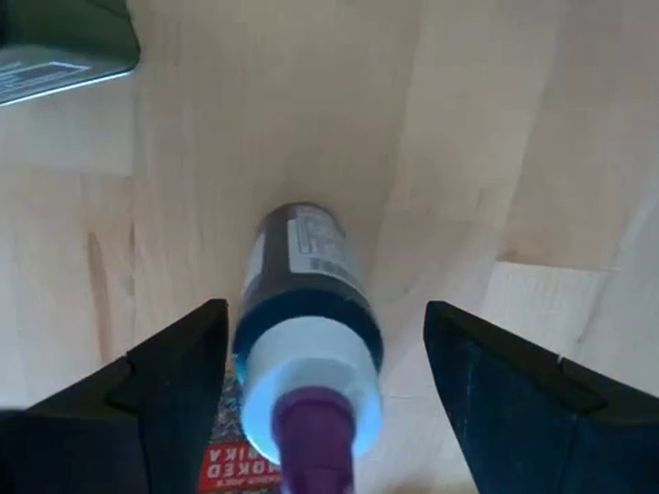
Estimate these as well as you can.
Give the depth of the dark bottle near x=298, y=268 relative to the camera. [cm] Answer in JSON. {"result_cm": 10.6}
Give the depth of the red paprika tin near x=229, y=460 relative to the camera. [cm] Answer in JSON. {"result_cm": 14.4}
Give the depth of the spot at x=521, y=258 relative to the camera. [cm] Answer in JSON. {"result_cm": 18.2}
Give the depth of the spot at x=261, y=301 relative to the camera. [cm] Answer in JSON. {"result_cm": 9.4}
